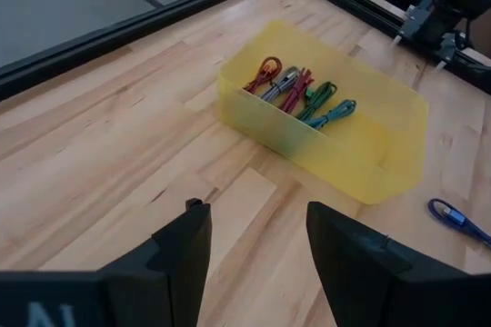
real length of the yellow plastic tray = 0.257m
